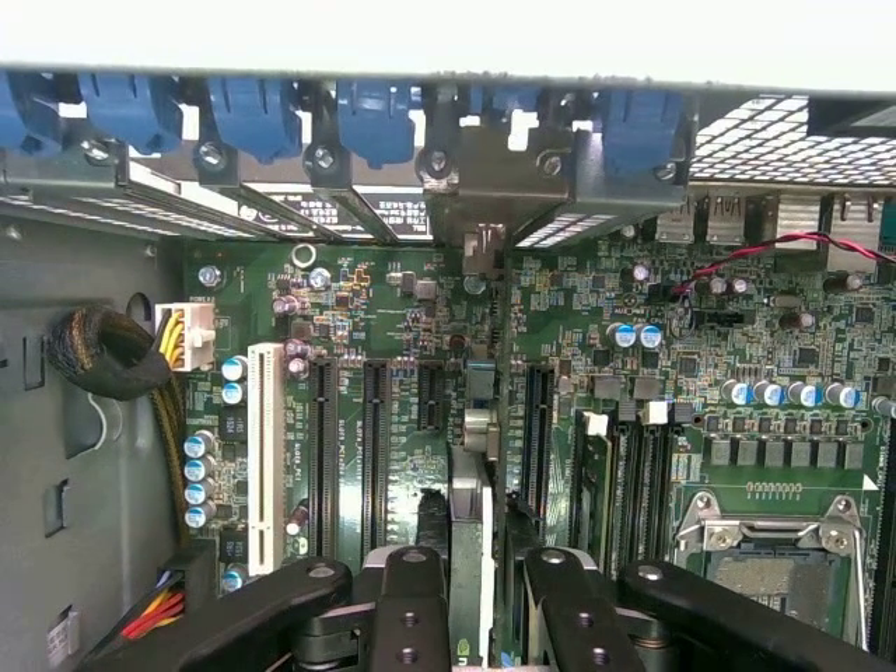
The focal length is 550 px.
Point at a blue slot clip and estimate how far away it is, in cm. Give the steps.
Pixel: (378, 121)
Edges: (338, 123), (413, 123)
Size in the image = 413 - 338 = 75 px
Real size ≈ 1.2 cm
Distance = focal length * real size / size in the image = 550 * 1.2 / 75 = 8.8 cm
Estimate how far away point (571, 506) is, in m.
0.21
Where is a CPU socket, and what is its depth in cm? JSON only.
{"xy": [769, 567], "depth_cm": 21.6}
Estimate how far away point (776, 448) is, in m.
0.21
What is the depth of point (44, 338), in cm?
14.7
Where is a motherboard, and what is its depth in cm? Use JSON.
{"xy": [420, 322], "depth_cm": 20.9}
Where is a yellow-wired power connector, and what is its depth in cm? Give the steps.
Pixel: (186, 336)
Edges: (183, 303), (188, 372)
Size in the image = sqrt((188 - 183)^2 + (372 - 303)^2) = 69 px
Real size ≈ 2.3 cm
Distance = focal length * real size / size in the image = 550 * 2.3 / 69 = 18.3 cm
